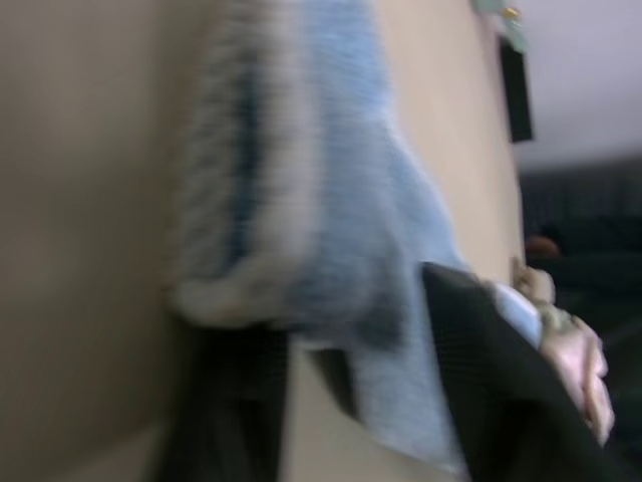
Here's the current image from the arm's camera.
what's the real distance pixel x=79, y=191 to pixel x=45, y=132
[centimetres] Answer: 1.0 cm.
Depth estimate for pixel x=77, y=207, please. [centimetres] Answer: 6.5 cm.
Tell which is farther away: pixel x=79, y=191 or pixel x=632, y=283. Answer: Pixel x=632, y=283.
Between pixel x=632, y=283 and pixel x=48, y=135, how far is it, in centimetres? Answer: 103.2 cm.
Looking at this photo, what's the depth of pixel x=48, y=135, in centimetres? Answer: 6.2 cm.
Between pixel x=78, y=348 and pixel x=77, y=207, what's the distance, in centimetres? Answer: 2.3 cm.
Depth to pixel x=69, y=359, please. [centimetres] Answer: 6.3 cm.
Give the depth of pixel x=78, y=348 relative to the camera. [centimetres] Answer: 6.4 cm.
